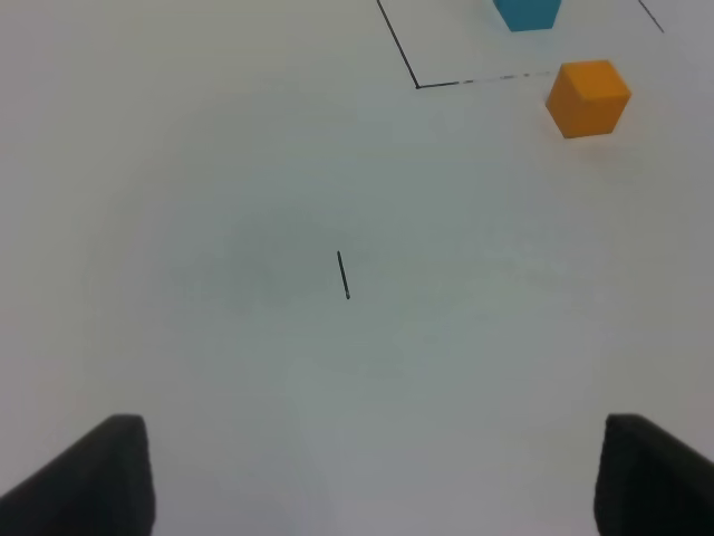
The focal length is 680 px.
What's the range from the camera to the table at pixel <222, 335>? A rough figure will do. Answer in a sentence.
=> It's roughly 16 inches from the lens.
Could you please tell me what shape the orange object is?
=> The orange object is shaped like a cube.
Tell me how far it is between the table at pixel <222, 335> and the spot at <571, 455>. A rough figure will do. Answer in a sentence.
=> It comes to 8 inches.
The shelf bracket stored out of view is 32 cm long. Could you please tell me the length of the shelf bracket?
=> 32 cm
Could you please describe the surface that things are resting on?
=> It is a smooth, pale grey surface with a few thin black lines on it.
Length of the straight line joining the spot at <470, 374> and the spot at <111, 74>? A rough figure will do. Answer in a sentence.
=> My estimate is 14 inches.
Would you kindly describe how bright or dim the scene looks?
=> The scene is evenly and fairly brightly lit, with only soft shading on the surface.
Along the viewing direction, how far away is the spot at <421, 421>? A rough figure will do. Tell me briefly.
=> Around 15 inches.
